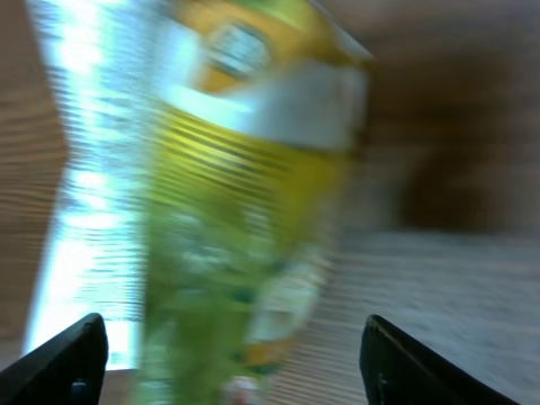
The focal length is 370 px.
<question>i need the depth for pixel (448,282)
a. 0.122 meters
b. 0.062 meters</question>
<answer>a.</answer>
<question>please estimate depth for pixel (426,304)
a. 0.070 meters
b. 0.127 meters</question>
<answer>b.</answer>
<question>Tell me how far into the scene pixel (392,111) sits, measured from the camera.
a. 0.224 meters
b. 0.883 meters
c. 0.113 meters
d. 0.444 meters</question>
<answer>c.</answer>
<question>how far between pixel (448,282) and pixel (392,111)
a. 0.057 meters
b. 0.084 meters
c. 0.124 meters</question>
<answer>a.</answer>
